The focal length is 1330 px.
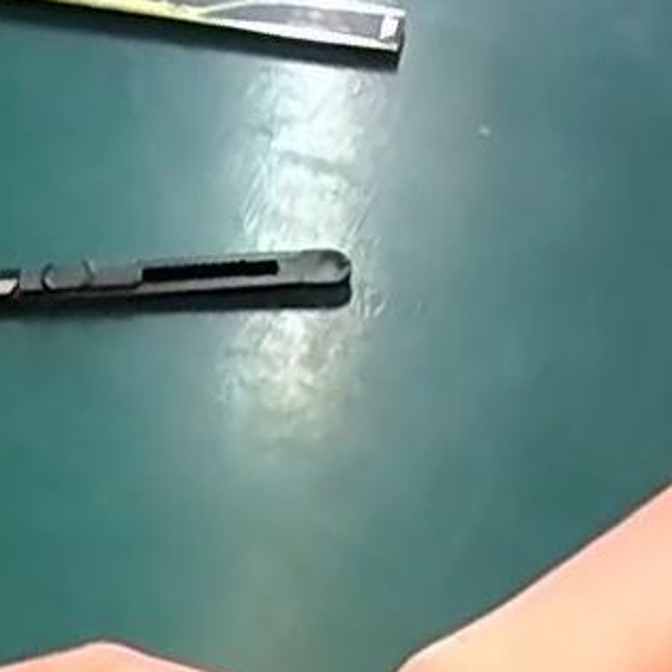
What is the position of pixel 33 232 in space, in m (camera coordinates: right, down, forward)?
(-0.083, -0.028, 0.359)

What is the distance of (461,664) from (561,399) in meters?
0.109

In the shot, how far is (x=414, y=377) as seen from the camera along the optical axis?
0.330 m

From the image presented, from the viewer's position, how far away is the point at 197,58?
395 millimetres

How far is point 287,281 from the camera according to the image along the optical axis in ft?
1.138

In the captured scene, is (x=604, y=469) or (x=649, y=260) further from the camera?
(x=649, y=260)

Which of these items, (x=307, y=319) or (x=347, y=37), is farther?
(x=347, y=37)

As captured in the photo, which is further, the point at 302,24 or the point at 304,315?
the point at 302,24

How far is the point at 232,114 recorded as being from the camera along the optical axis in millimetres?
385

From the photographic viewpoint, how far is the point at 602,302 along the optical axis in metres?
0.348

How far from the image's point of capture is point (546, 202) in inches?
14.59

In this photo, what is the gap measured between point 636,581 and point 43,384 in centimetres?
15.8

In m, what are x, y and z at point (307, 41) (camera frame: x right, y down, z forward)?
(-0.009, -0.089, 0.395)

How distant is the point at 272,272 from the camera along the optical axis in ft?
1.141

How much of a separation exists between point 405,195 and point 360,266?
28 millimetres

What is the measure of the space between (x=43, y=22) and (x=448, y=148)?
0.436ft

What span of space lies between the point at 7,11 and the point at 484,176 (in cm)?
15.9

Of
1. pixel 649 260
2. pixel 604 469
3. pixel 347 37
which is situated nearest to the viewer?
pixel 604 469

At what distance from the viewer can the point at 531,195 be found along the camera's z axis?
0.371 metres

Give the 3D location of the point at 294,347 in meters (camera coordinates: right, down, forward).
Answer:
(-0.011, 0.003, 0.339)

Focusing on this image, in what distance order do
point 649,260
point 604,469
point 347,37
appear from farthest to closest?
point 347,37, point 649,260, point 604,469

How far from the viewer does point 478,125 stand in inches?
15.05

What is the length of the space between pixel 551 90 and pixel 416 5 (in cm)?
5.2
